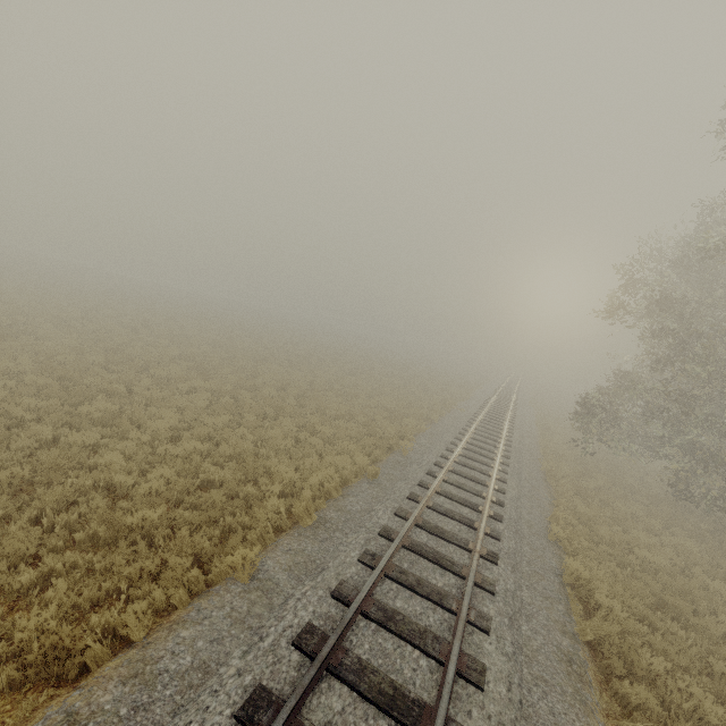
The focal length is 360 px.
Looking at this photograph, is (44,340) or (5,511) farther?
(44,340)

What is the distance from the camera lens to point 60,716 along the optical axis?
3.78 meters

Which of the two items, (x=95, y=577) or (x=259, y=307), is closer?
(x=95, y=577)

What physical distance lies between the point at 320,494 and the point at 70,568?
5.23m

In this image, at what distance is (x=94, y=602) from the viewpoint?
5.48 m

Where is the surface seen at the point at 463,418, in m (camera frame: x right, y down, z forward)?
(6.03, 3.30, 21.80)

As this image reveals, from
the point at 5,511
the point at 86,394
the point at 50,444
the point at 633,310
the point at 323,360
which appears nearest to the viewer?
the point at 5,511

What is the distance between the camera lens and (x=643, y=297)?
1639 centimetres

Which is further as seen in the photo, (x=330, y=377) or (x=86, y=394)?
(x=330, y=377)

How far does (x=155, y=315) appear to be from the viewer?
29656 mm

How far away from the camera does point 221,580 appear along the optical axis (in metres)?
6.14

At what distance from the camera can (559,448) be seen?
22.1m

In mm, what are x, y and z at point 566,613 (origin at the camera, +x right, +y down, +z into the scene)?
(4157, 5106, 7410)

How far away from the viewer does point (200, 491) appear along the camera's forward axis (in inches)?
337

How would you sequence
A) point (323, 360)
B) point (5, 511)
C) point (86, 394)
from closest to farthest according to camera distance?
point (5, 511)
point (86, 394)
point (323, 360)

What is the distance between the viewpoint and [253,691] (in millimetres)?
4203

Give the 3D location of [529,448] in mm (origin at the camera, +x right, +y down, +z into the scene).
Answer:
(8791, 4531, 19203)

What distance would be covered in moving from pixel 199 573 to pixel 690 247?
1971cm

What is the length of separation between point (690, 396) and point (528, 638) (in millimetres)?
12681

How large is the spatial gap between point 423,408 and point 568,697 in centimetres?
1688

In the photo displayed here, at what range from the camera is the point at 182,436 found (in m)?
11.2
